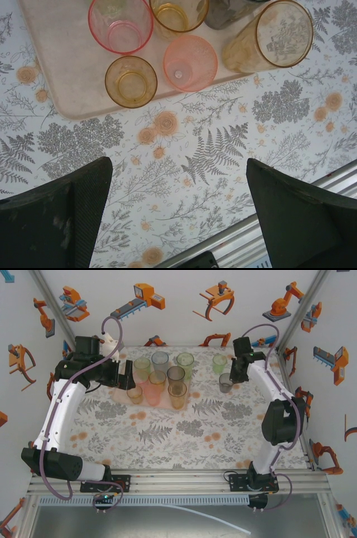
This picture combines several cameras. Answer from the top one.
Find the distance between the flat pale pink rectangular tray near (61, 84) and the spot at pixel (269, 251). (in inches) About 14.8 inches
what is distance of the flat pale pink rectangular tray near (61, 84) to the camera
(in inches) About 14.3 inches
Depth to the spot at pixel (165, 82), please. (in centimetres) About 39.2 centimetres
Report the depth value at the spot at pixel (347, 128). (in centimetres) About 48.0 centimetres
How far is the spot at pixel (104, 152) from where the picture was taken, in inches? About 15.5 inches
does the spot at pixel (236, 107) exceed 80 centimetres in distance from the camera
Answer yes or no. No
